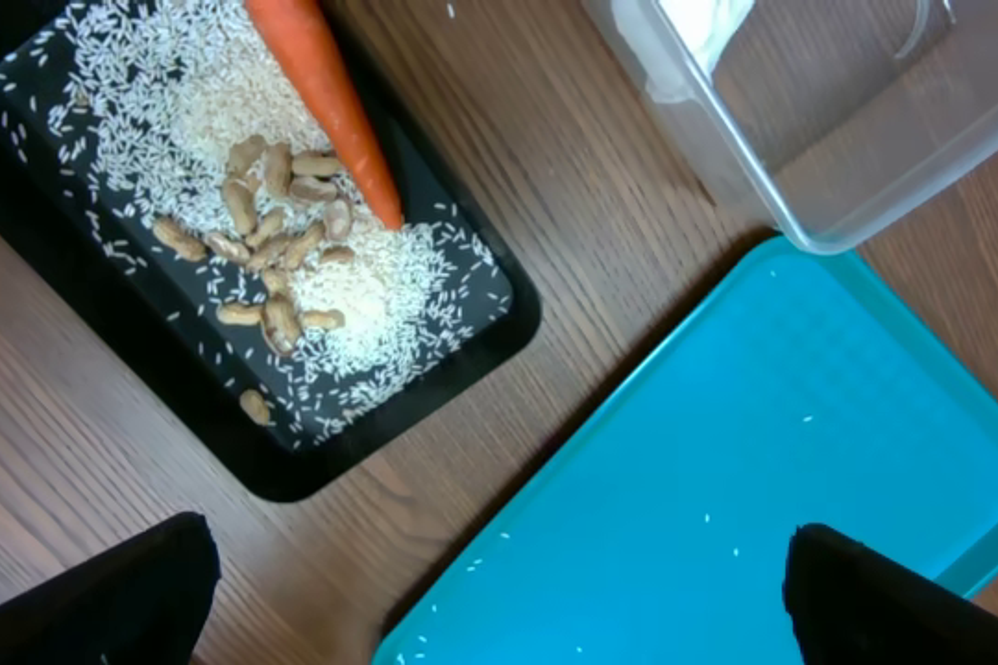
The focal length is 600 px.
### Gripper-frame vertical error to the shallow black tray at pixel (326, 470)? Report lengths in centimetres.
15.4 cm down

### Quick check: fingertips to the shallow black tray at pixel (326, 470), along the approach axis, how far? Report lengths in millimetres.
209 mm

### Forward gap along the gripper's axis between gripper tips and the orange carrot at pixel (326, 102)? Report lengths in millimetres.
234 mm

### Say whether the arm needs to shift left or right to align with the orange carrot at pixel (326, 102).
left

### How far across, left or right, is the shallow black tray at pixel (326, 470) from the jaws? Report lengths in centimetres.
10.3 cm left

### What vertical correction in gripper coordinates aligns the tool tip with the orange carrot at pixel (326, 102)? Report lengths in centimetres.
4.6 cm up

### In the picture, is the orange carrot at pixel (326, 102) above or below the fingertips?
above

